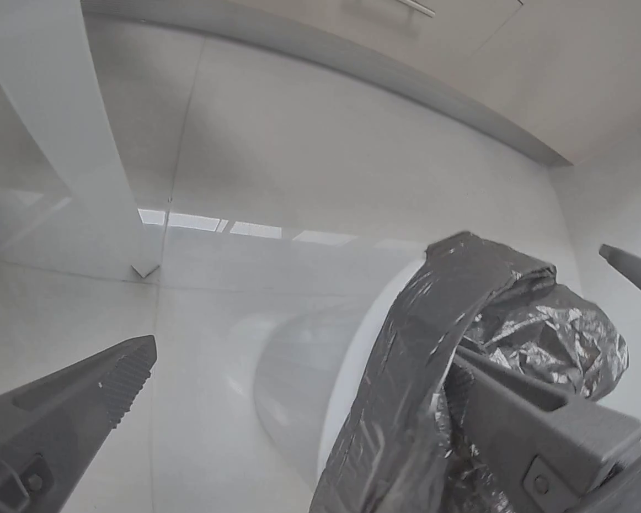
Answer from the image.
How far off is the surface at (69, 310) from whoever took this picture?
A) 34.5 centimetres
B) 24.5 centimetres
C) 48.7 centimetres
B
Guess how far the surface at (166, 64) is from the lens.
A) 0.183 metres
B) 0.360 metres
B
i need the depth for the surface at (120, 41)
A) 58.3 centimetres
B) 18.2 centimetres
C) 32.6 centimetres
C
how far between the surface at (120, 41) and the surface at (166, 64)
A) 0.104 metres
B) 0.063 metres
A
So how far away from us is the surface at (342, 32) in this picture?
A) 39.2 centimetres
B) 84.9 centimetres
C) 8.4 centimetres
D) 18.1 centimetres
A
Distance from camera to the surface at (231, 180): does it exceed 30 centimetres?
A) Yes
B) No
A
